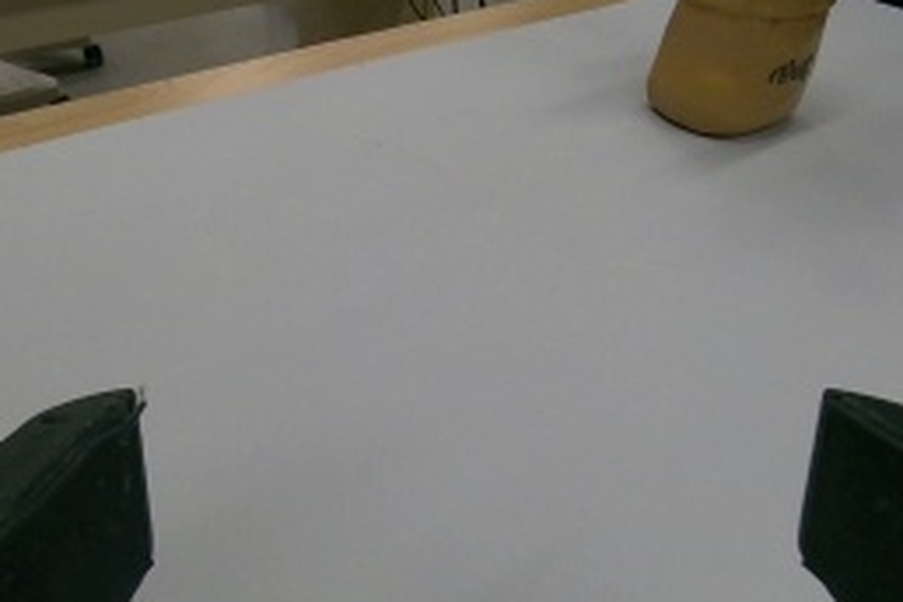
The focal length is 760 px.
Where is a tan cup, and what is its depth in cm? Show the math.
Location: (736, 50)
Opposite edges: (674, 15), (813, 61)
Size in pixels = sqrt((813 - 674)**2 + (61 - 15)**2) = 146 px
Physical size ~ 7.3 cm
Depth = focal length * physical size / size in pixels = 760 * 7.3 / 146 = 38.0 cm
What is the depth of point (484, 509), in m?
0.218
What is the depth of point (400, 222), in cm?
33.2
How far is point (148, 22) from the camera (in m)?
1.390
